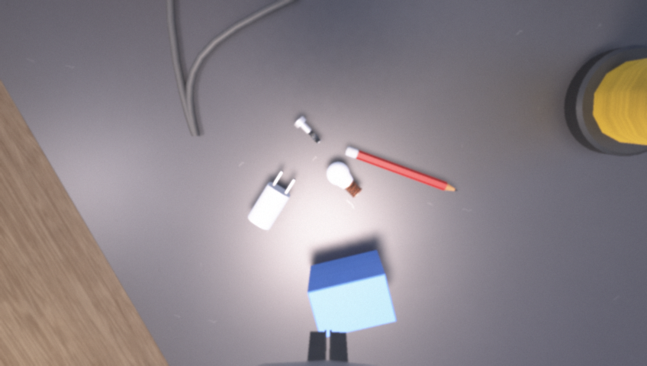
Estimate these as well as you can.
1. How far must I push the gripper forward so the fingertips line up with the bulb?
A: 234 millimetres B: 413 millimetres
A
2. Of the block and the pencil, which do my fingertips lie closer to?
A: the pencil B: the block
B
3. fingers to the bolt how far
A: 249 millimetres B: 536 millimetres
A
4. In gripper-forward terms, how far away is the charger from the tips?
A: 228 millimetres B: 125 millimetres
A
